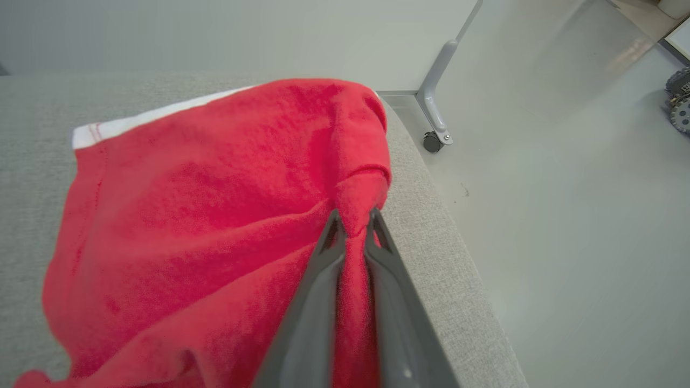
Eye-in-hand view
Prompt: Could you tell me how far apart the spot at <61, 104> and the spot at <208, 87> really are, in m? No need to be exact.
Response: 0.11 m

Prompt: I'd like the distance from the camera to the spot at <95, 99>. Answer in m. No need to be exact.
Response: 0.20 m

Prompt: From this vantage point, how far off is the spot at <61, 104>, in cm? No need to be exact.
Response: 19 cm

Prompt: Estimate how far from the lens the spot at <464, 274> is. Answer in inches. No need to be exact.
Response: 9 in

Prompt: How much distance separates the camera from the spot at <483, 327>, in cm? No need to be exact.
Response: 20 cm

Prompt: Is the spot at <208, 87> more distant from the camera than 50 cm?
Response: no

